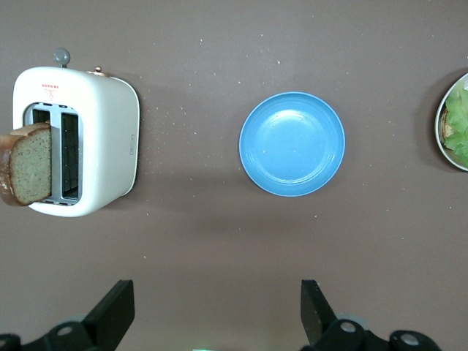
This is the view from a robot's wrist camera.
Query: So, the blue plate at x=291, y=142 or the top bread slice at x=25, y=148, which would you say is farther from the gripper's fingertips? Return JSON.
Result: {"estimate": "blue plate"}
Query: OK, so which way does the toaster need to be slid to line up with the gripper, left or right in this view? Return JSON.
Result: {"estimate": "right"}
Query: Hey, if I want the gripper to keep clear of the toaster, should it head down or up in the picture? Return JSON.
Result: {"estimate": "down"}
